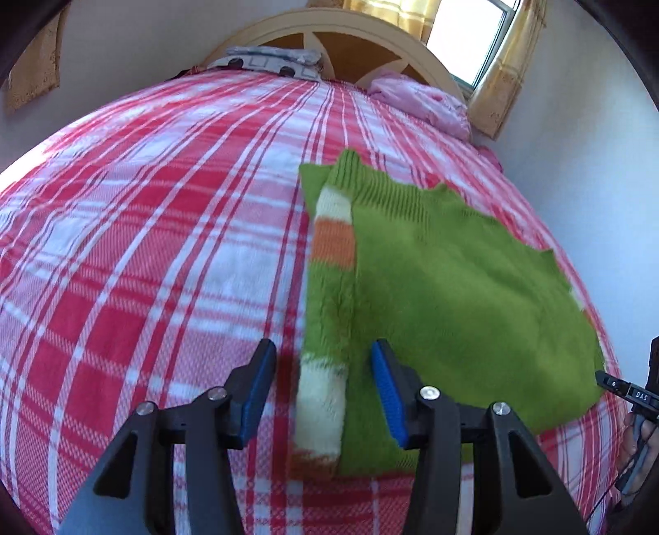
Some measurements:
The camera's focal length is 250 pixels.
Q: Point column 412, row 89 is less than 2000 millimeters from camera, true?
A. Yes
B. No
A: A. Yes
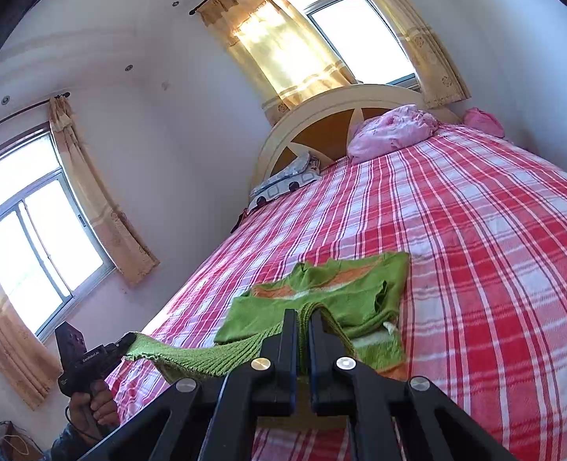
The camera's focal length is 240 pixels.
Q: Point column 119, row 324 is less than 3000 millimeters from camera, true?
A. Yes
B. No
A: A. Yes
